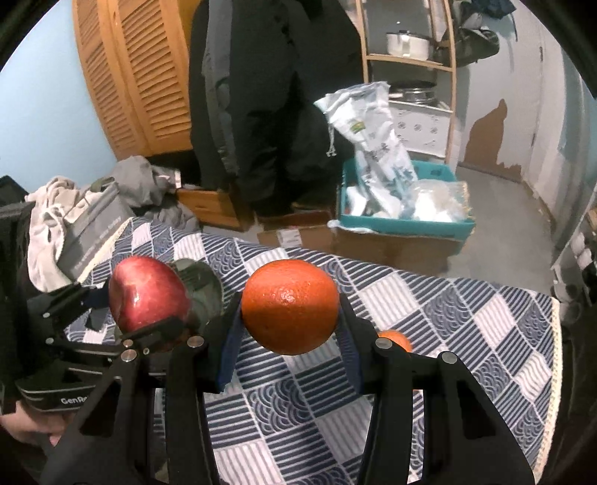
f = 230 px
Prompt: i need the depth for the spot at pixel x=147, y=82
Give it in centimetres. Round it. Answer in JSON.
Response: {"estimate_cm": 59}

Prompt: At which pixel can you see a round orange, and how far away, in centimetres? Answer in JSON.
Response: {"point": [290, 305], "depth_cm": 10}

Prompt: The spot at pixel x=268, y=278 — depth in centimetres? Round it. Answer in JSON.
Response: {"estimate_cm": 11}

